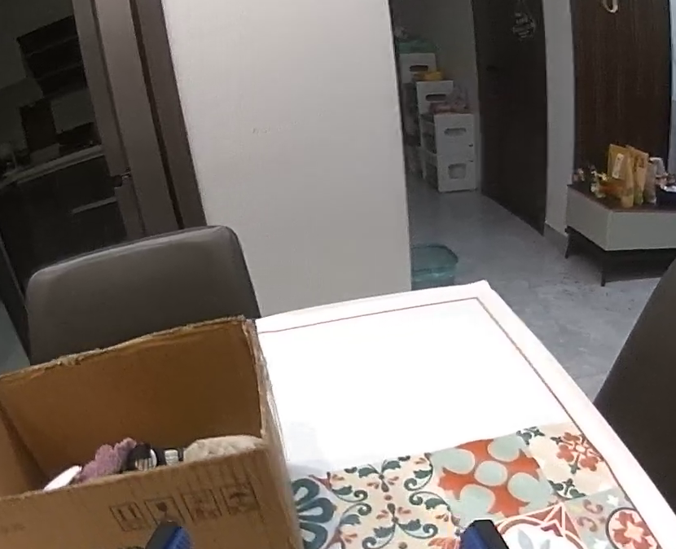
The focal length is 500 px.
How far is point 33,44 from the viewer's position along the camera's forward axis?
282.0cm

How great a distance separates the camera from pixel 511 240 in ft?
9.102

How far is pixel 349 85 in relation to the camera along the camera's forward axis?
4.440 ft

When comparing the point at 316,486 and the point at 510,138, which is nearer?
the point at 316,486

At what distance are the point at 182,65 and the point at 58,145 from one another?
2.668 metres

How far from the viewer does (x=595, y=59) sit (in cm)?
210.9

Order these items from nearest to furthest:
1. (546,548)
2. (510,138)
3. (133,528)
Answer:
(133,528), (546,548), (510,138)

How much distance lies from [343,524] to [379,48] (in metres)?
1.286

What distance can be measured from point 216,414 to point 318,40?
3.898 ft

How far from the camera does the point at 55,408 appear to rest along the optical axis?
1.165ft

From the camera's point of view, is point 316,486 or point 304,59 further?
point 304,59

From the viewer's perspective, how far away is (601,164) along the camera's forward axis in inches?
91.88

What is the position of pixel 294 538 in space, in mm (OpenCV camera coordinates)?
(-26, 156, 269)

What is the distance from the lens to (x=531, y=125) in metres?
2.766

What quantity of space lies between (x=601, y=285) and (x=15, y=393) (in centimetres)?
241.8

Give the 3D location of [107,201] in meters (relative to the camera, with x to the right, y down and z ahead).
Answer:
(-1.563, -0.572, 3.213)

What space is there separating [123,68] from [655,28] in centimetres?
247.1

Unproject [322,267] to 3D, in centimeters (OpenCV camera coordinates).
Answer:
(-4.9, -2.2, 156.2)

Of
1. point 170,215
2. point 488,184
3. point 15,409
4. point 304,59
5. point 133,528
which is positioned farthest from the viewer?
point 488,184

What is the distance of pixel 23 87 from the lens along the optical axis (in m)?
2.992

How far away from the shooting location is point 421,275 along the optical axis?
1.867 metres

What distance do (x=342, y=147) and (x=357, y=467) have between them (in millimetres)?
1147

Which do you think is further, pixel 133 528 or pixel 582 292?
pixel 582 292
